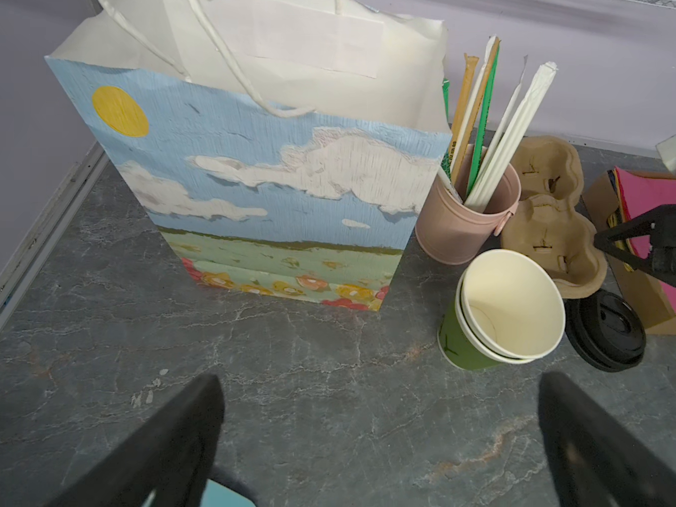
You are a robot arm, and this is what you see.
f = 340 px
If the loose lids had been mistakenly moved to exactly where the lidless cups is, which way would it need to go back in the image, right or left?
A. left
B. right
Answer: B. right
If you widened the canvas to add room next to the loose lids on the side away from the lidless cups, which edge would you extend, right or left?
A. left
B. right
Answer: B. right
